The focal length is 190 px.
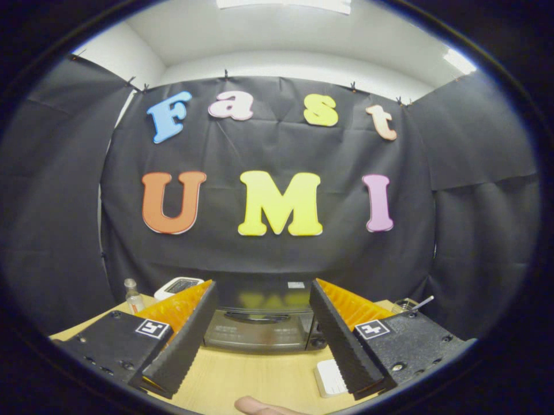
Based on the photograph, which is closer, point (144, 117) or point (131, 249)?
point (131, 249)

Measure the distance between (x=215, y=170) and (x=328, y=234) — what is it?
565 millimetres

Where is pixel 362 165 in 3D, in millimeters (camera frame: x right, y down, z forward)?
(411, -233, 801)

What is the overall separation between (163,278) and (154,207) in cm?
35.8

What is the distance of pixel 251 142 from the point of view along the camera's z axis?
77.9cm

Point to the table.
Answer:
(244, 377)

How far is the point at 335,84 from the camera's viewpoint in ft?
2.858

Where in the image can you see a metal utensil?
(427, 300)

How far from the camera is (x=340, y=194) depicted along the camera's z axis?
77.6cm

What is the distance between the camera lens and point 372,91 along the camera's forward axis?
2.901 ft

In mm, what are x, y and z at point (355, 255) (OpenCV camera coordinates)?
(345, 237, 732)

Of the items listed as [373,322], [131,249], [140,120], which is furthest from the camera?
[140,120]

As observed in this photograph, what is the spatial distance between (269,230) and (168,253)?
0.445 meters

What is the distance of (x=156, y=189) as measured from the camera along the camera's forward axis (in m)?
0.694

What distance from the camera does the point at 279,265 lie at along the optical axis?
2.304 feet

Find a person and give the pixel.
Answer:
[259,406]

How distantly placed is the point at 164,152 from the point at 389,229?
1.137 meters

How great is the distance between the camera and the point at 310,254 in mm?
721

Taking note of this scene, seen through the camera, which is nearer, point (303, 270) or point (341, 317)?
point (341, 317)

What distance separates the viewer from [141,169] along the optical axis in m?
0.693
